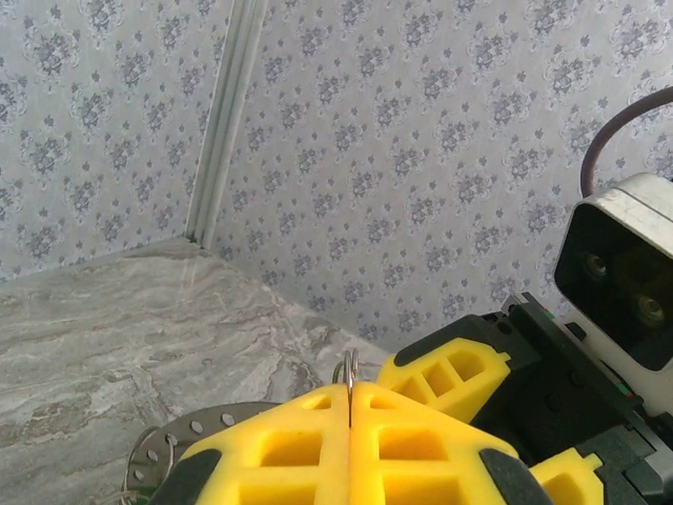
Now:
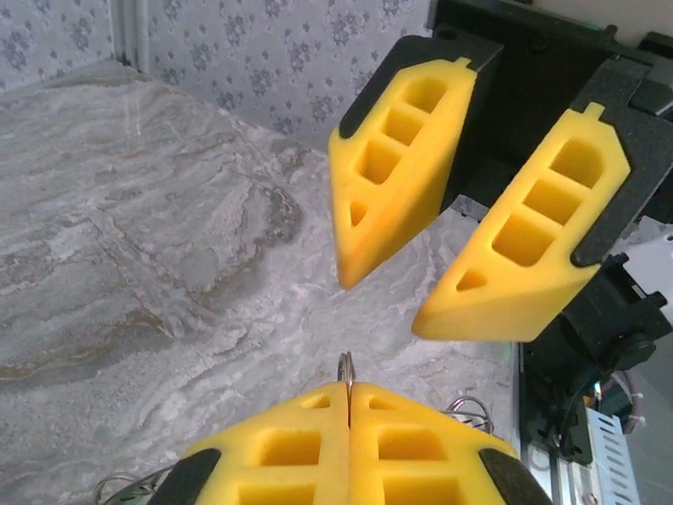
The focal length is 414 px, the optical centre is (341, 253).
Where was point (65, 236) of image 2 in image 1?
[107, 390]
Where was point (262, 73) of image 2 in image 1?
[304, 258]
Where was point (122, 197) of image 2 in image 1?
[164, 358]
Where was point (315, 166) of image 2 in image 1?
[342, 345]
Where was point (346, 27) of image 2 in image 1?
[380, 230]
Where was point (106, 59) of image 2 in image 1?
[178, 236]
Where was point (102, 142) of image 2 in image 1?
[159, 306]
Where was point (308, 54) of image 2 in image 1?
[346, 247]
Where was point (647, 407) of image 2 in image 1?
out of view
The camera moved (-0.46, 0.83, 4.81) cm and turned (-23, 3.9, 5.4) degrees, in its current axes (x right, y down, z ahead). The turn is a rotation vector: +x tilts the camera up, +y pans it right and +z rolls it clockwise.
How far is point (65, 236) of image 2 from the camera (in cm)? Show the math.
In image 1: (107, 390)
Lens distortion: small
Without the rotation = (107, 390) rotated by (23, -3.9, -5.4) degrees = (90, 243)
Parallax in x = 90 - 65 = 25 px
Pixels from centre = 90 - 341 = -251 px
Depth = (focal length · move right - pixels from centre · move ahead) / parallax = (414 · (-0.46) - (-251) · 4.81) / 25 = (-190.44 - (-1207.31)) / 25 = 1016.87 / 25 = 40.7 cm
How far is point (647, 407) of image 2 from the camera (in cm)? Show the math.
In image 1: out of view, so can't triangulate
Depth by eye ≈ 47.1 cm
